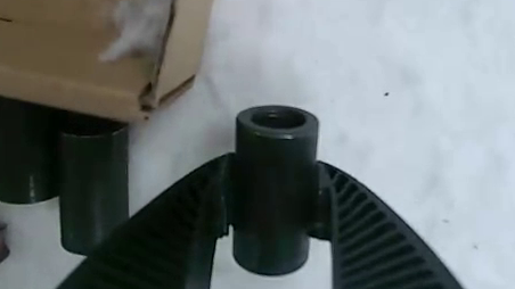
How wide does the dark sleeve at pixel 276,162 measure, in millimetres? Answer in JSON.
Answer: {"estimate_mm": 19}
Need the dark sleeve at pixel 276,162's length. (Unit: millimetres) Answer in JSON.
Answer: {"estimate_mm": 39}
